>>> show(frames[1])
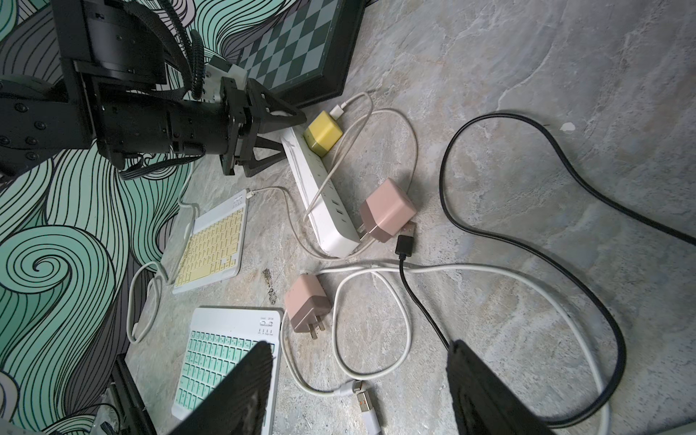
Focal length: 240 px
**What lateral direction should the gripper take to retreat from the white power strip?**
Right.

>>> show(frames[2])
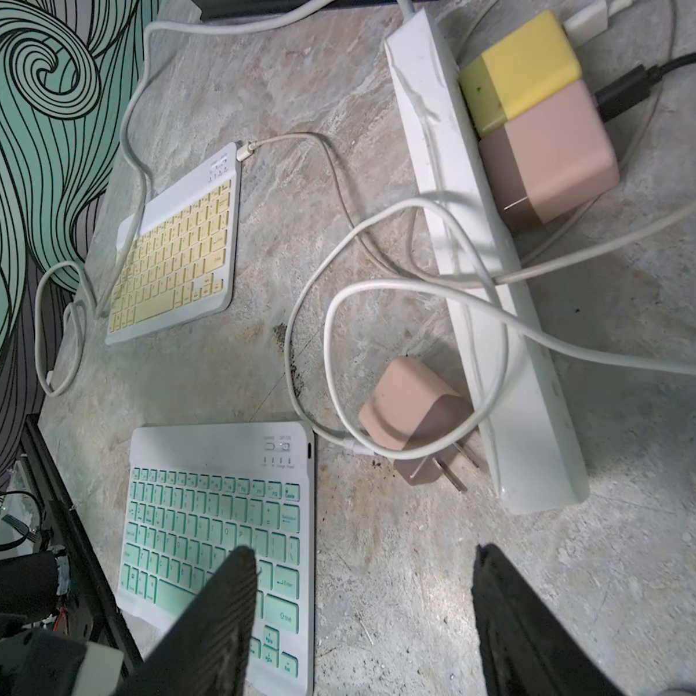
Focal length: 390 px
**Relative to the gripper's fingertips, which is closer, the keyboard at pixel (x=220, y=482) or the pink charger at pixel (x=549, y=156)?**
The pink charger.

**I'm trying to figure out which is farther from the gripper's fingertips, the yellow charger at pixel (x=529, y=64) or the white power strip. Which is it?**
The yellow charger.

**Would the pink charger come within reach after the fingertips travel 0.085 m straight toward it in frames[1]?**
No.

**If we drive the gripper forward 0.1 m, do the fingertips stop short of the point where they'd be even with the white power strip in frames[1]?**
Yes.

